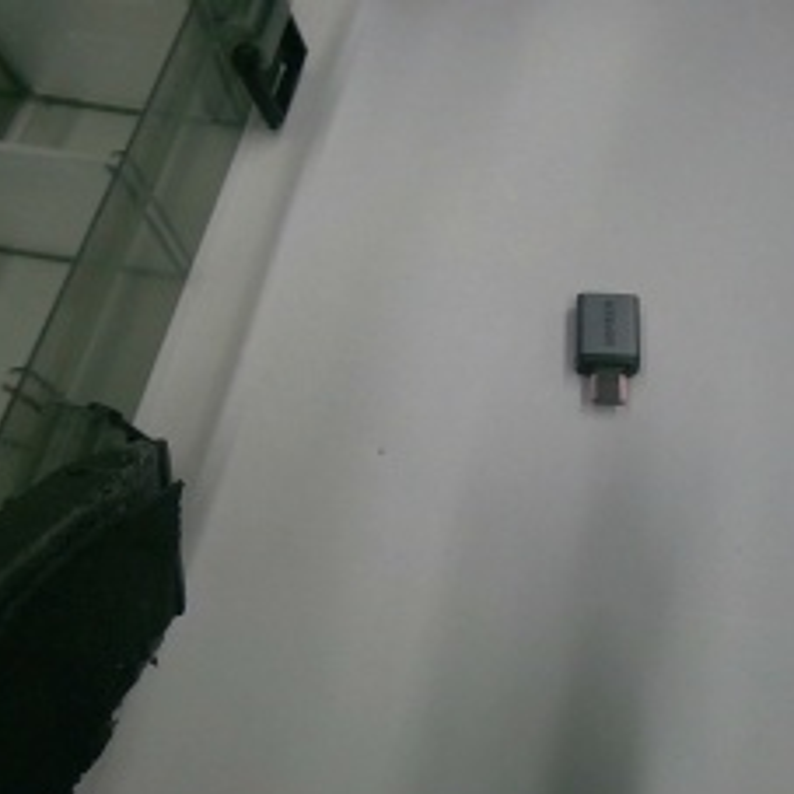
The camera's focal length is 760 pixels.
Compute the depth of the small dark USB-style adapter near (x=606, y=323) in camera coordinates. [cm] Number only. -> 17.3
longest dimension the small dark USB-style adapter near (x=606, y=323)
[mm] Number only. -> 25
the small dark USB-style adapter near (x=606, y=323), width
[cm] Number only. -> 1.3
